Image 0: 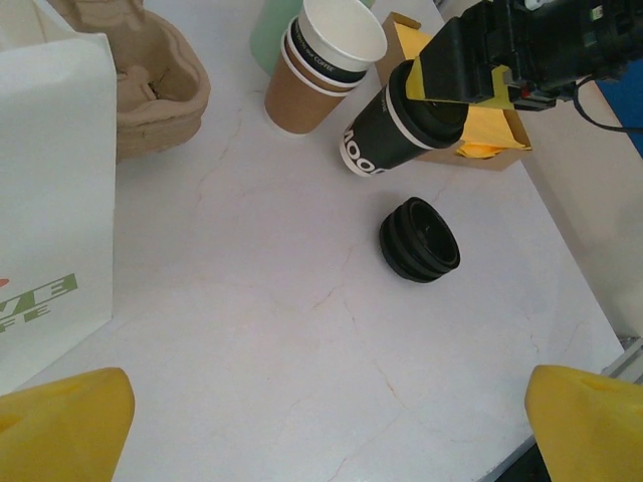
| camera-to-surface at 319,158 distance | 46 centimeters |
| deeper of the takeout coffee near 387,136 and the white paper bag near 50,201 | the takeout coffee |
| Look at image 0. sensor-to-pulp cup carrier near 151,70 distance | 34 centimeters |
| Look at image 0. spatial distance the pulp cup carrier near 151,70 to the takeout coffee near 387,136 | 22 centimeters |
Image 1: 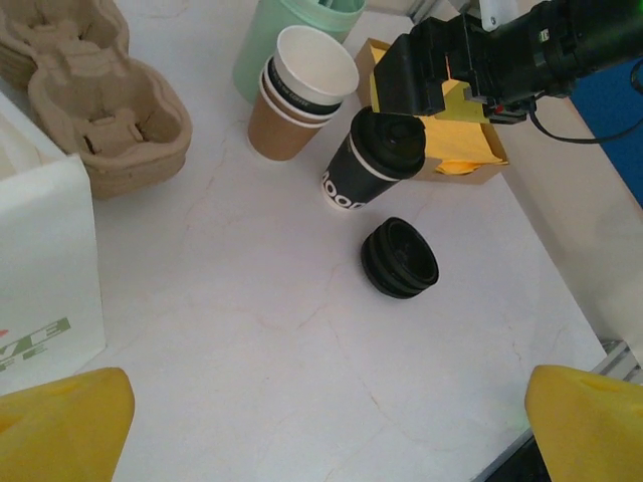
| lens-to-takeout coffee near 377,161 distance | 39 centimeters |
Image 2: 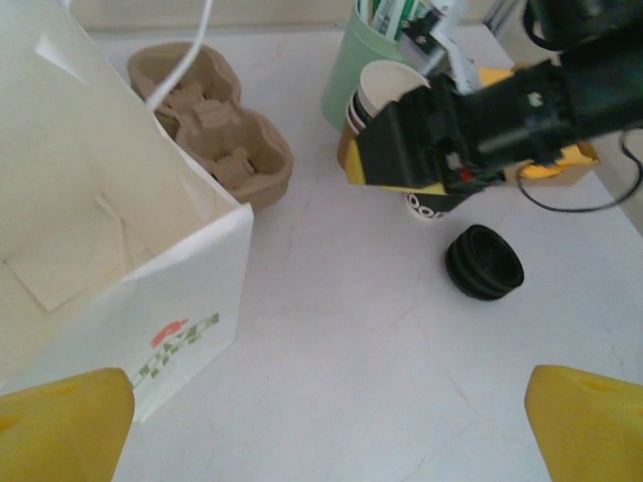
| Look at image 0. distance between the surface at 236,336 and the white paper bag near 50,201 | 24 centimeters |
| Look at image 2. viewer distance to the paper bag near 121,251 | 41 centimeters |
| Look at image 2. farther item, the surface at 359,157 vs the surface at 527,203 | the surface at 527,203 |
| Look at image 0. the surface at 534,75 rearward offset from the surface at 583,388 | 20 centimeters |
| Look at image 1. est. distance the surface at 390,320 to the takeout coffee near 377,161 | 18 centimeters |
